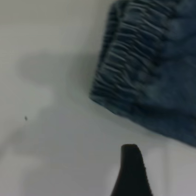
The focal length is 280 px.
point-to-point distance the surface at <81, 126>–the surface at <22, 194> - 0.085 meters
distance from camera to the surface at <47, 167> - 0.269 meters
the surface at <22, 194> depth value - 0.269 meters
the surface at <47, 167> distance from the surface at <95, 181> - 0.048 meters
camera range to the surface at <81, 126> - 0.281 meters
